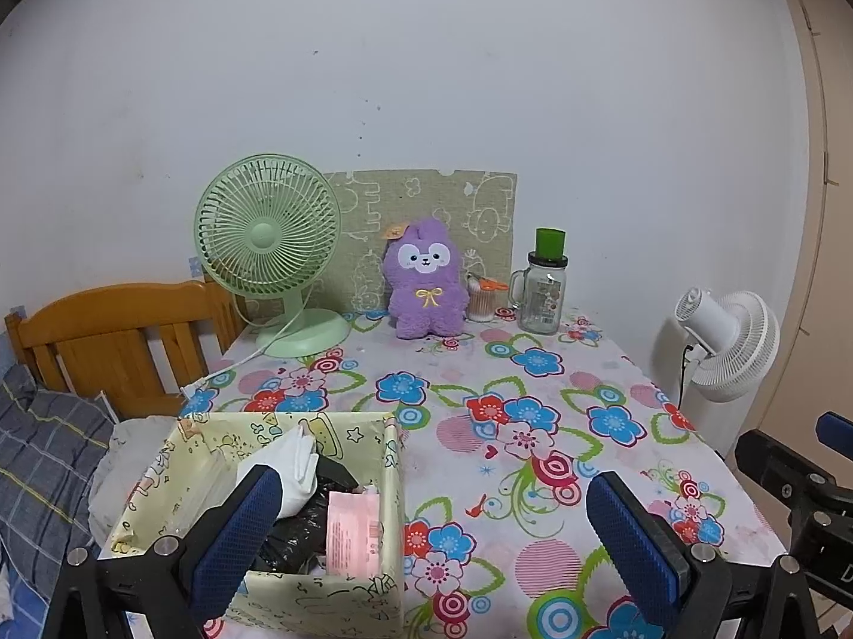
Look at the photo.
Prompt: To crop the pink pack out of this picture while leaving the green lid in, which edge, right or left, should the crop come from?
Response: Left.

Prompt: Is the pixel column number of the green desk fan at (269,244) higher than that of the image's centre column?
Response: No.

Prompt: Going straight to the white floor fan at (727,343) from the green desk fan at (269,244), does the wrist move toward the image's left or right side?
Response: Right.

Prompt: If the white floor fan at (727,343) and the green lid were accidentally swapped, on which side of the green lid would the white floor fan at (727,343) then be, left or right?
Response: Left.

